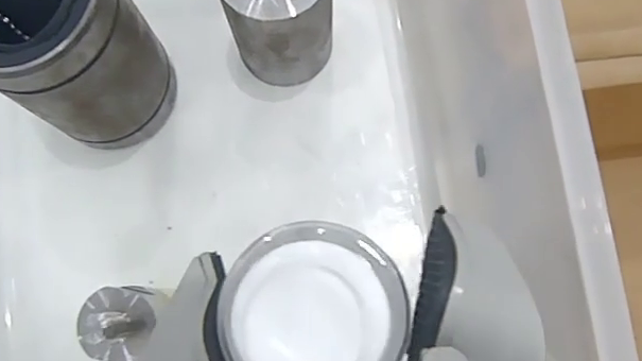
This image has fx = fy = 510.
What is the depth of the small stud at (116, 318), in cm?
14.9
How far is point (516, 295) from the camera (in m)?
0.101
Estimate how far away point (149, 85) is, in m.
0.177
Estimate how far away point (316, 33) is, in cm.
17.2
